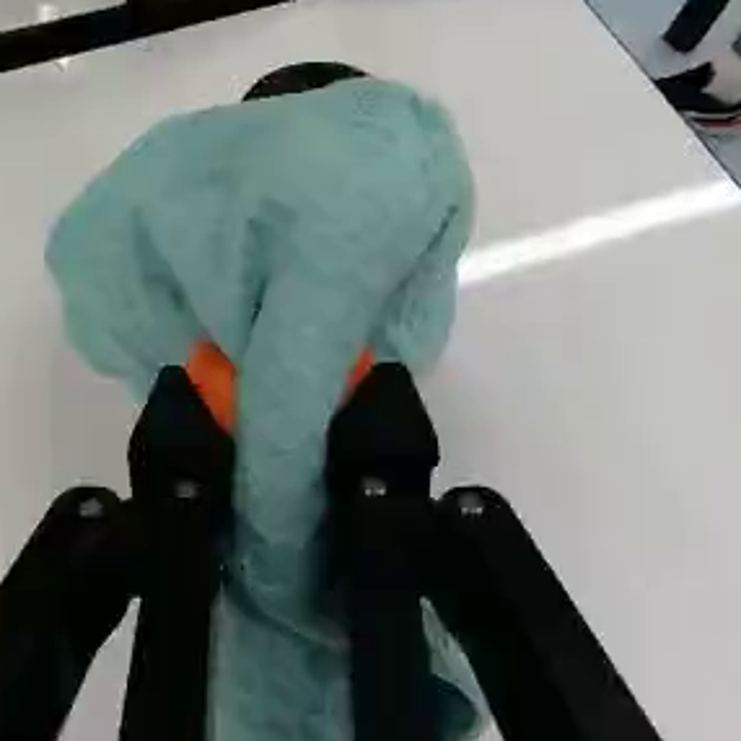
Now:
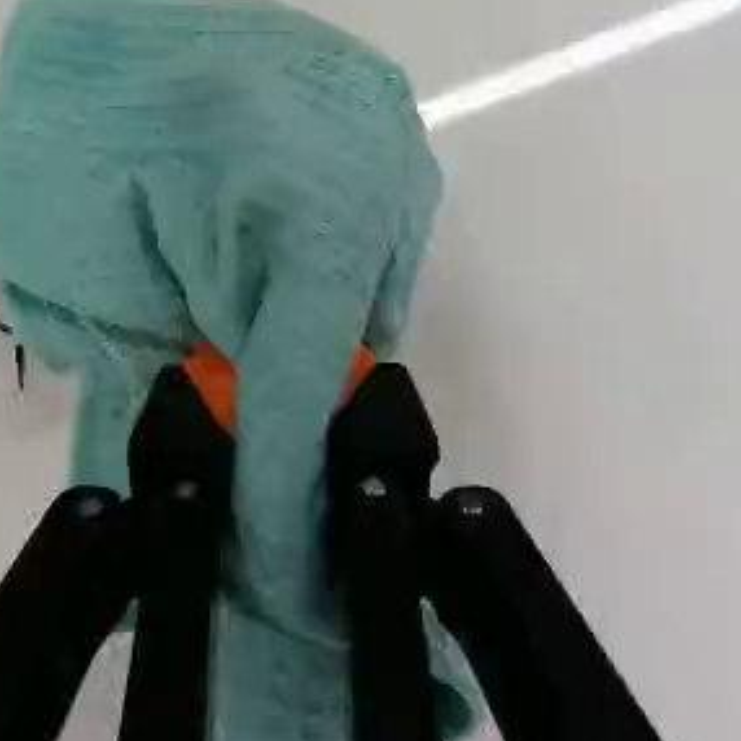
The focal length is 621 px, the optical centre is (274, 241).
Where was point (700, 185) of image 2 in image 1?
out of view
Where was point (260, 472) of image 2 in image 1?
moved
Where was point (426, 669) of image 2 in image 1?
on the gripper
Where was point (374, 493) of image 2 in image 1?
on the gripper
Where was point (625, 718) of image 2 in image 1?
on the gripper
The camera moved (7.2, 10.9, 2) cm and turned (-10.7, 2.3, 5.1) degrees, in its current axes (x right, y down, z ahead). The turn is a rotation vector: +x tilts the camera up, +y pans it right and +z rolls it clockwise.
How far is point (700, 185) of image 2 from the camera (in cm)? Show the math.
Match in image 1: out of view, so can't triangulate
Estimated depth ≈ 23.2 cm
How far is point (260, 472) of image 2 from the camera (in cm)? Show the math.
Match in image 1: it moved, so can't triangulate
Estimated depth ≈ 12.0 cm
